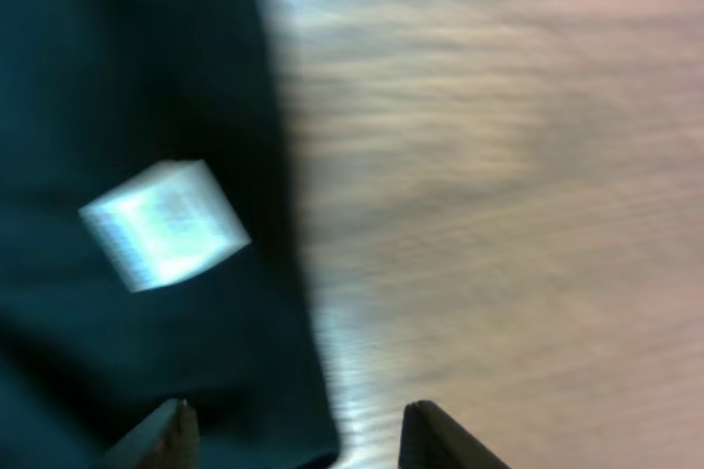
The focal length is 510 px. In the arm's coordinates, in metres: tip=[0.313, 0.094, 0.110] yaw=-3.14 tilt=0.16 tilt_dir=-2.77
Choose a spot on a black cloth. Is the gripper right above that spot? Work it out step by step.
Black cloth: at (10, 80)
Where the gripper would land: (256, 220)
Error right in the picture ~ -0.084 m
Error up in the picture ~ 0.055 m
Picture right, in the arm's axes = (cos(yaw), sin(yaw)) = (cos(-3.14), sin(-3.14)) = (-1.000, -0.002)
Picture up, in the arm's axes = (-sin(yaw), cos(yaw)) = (0.002, -1.000)
Move = error right * picture right + error up * picture up = -0.084 * (-1.000, -0.002) + 0.055 * (0.002, -1.000) = (0.084, -0.055) m
New position = tip + move = (0.313, 0.094) + (0.084, -0.055) = (0.397, 0.039) m
Distance to move = sqrt(0.084**2 + (-0.055)**2) = 0.100 m
Lined up (within 0.02 m)? 0.100 >= 0.02, so no
